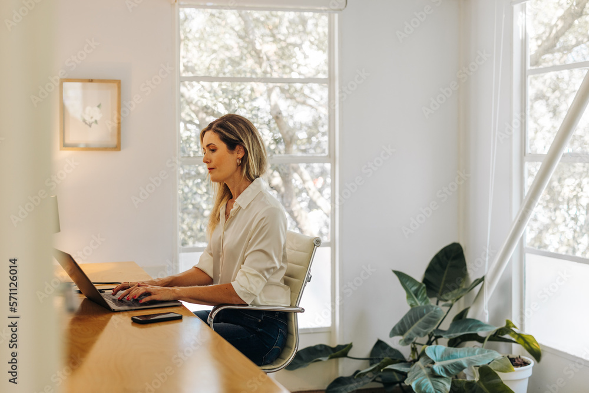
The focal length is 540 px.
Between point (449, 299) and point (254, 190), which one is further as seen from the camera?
point (449, 299)

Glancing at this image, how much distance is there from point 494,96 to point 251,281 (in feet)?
7.30

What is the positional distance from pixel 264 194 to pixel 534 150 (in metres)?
1.86

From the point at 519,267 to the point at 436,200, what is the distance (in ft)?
2.37

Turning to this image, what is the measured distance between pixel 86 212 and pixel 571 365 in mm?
2814

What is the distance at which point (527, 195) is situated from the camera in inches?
113

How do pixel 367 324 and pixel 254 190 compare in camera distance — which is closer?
pixel 254 190

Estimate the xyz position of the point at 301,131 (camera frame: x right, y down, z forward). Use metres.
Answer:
(0.04, -0.43, 3.57)

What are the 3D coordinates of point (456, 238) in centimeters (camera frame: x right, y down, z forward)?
(112, 29, 375)

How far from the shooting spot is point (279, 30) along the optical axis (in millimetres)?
3516

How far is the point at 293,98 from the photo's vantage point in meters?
3.55

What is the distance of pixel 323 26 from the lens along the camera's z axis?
3.58 m

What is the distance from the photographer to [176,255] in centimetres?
332

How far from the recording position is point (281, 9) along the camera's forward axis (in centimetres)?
340

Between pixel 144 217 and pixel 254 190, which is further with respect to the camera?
pixel 144 217

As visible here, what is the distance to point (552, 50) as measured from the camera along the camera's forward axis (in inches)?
119

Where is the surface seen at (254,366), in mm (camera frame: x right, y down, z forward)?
(-79, 336, 1070)

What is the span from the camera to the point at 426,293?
3344 mm

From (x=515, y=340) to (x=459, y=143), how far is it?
4.42ft

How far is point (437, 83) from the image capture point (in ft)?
12.0

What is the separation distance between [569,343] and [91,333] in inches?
99.9
